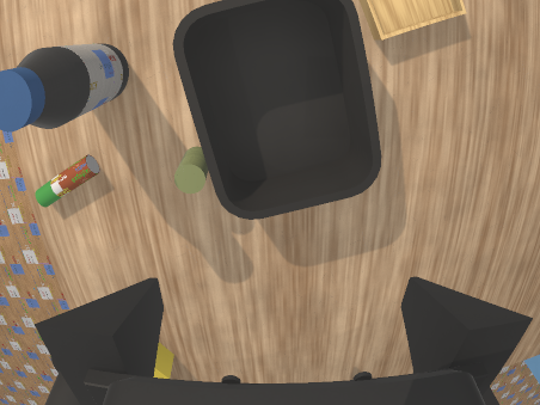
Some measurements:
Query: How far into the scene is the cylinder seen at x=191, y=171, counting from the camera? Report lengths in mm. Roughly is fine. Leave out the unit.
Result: 242
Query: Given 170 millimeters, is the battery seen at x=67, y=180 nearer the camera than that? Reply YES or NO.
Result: NO.
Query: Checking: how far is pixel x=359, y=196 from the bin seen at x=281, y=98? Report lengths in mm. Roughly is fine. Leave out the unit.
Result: 109
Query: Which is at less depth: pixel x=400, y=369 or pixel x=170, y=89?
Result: pixel x=170, y=89
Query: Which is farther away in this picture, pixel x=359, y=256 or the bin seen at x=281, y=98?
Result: pixel x=359, y=256
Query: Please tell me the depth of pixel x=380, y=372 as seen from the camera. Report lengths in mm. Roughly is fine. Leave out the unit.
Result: 418
